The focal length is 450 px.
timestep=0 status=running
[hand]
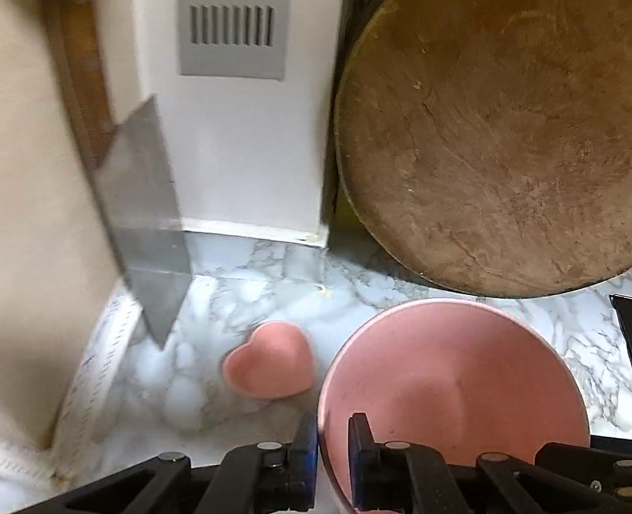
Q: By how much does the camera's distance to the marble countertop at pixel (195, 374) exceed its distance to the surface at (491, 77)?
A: About 0.085 meters
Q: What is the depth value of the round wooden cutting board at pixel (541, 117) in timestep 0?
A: About 0.288 meters
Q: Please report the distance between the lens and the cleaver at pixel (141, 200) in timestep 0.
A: About 0.307 meters
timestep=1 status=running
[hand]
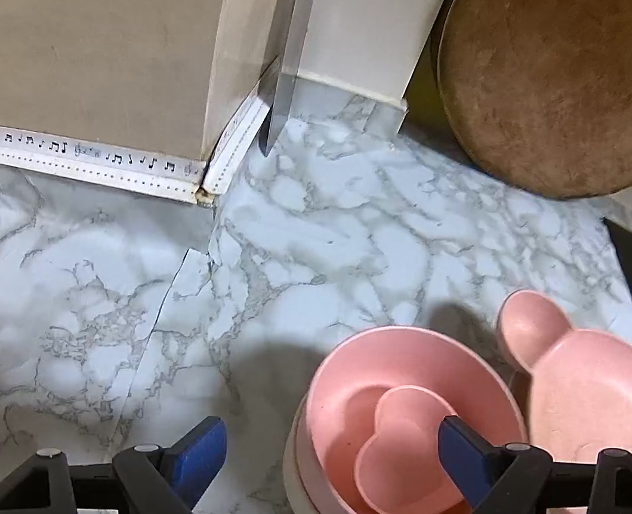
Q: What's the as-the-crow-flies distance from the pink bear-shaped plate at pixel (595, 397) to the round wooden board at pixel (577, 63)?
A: About 0.354 meters
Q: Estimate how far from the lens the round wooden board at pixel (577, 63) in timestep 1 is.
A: About 0.401 meters
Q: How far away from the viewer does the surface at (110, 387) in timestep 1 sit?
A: About 0.248 meters
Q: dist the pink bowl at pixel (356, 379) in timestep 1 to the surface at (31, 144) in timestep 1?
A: About 0.298 meters
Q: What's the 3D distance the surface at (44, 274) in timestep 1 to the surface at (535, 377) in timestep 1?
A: About 0.357 meters
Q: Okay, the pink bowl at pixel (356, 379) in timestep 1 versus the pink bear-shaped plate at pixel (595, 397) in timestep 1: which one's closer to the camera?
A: The pink bowl
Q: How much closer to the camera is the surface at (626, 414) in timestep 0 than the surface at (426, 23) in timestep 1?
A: 0.073 meters
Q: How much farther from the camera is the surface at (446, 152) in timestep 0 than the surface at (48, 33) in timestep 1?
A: 0.091 meters
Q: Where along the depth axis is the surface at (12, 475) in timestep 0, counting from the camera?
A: About 0.221 meters
